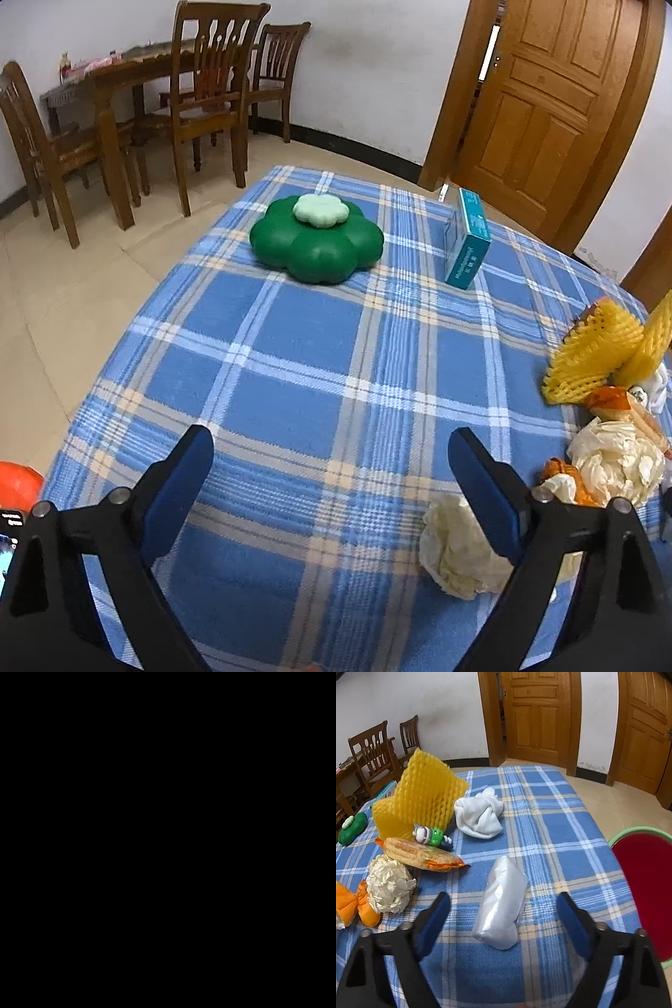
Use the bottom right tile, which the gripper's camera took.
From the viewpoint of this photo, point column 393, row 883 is 11 centimeters away.
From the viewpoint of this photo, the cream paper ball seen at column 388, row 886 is 11 centimeters away.
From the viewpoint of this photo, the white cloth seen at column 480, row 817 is 18 centimeters away.
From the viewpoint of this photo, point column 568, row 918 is 8 centimeters away.
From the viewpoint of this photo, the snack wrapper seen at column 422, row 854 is 13 centimeters away.
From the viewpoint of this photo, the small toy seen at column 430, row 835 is 16 centimeters away.
